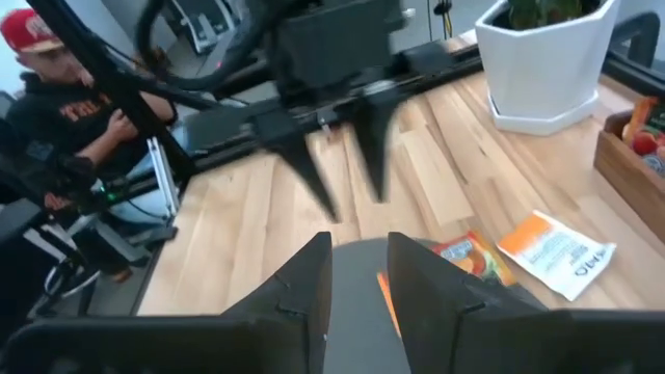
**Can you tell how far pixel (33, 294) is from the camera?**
About 74.1 in

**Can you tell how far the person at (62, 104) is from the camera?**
About 49.0 in

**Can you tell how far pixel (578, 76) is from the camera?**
About 15.0 in

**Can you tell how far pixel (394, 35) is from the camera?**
About 6.8 in

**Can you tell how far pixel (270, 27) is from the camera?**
About 7.8 in

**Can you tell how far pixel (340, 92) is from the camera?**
About 8.6 in

